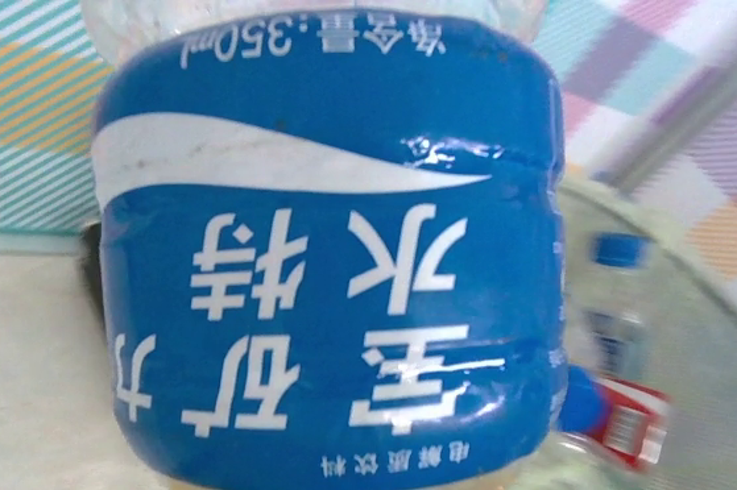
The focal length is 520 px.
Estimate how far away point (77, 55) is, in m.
0.367
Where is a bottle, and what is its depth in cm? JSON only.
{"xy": [328, 174], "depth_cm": 5.7}
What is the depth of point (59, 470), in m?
0.359
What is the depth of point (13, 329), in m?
0.401
